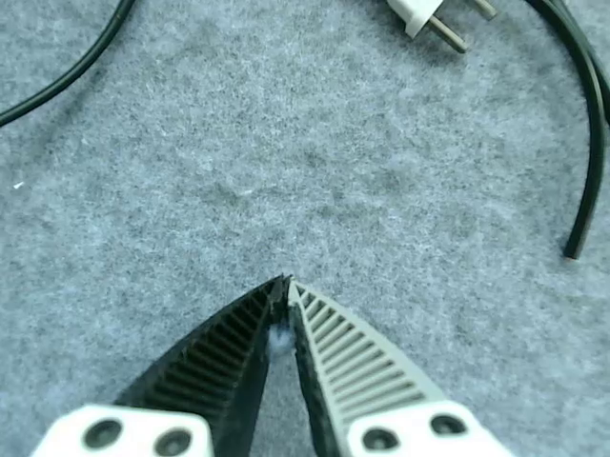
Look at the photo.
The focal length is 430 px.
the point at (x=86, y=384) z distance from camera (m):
0.14
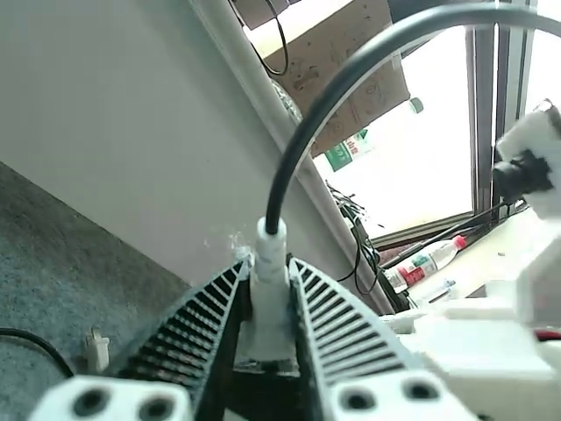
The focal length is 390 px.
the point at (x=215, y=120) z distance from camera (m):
0.43
